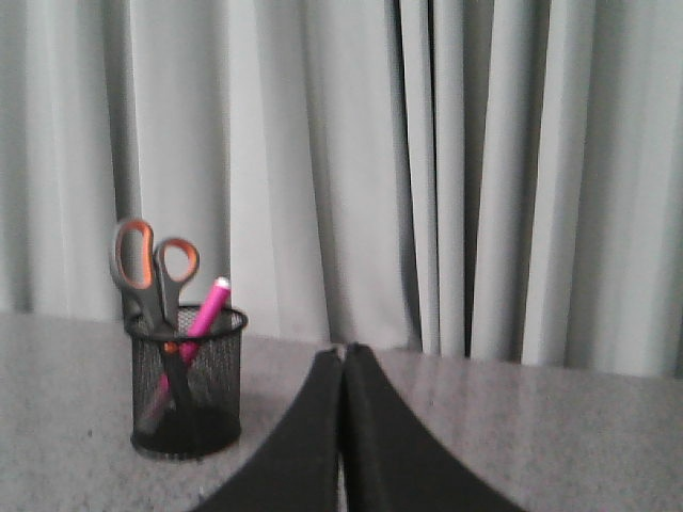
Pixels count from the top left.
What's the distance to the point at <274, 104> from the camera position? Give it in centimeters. 61.1
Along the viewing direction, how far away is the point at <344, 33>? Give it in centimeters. 62.6
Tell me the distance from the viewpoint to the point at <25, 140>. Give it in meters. 0.743
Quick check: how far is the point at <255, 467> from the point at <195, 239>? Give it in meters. 0.643
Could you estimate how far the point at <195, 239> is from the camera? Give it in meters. 0.685
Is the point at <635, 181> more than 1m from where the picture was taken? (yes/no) no
